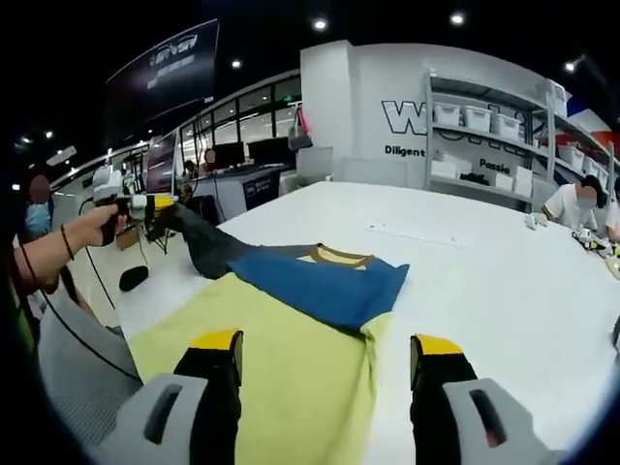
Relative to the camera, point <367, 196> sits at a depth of 866 mm.
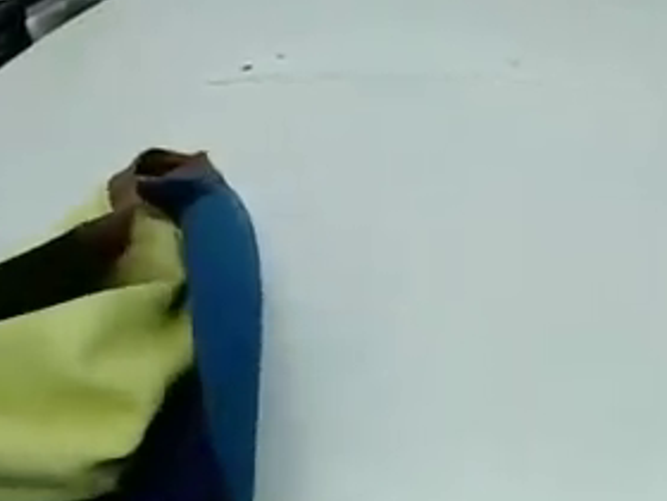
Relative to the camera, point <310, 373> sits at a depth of 183 mm.
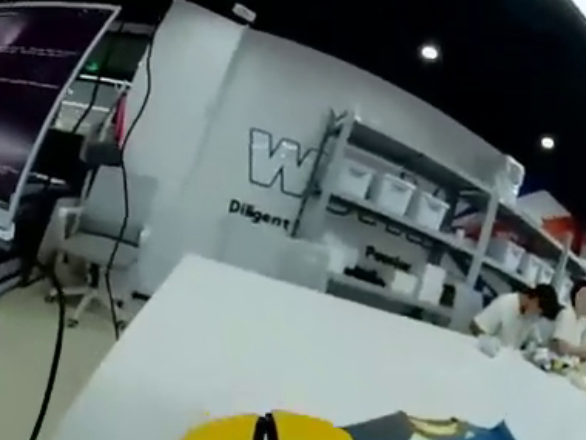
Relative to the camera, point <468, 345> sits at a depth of 1078 mm.
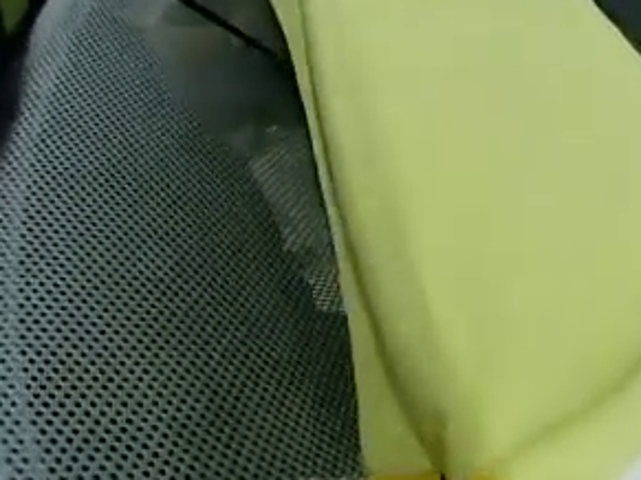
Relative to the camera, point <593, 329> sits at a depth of 138 mm.
